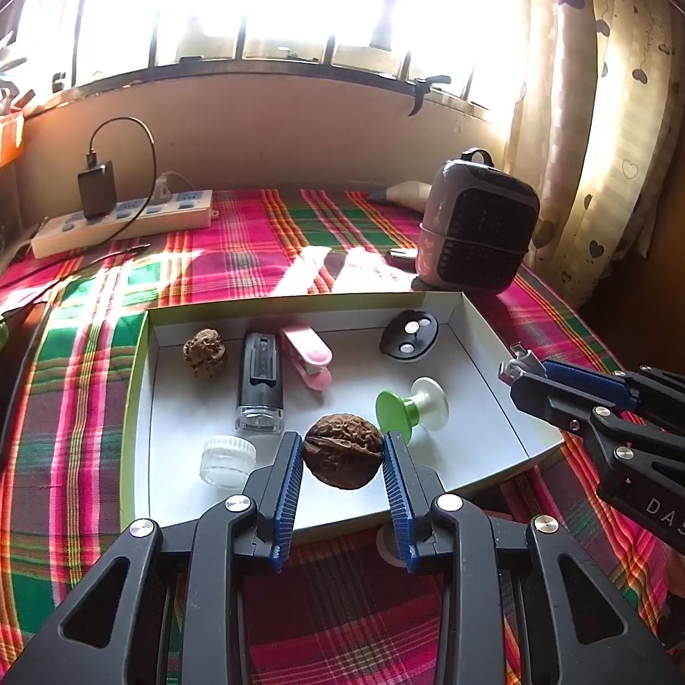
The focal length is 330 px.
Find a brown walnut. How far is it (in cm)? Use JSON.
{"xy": [343, 448], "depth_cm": 10.7}
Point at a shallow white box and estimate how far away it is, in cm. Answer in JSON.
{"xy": [173, 410], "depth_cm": 17.5}
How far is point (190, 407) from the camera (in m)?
0.179
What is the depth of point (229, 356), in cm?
20.8
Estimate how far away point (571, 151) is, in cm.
31.7
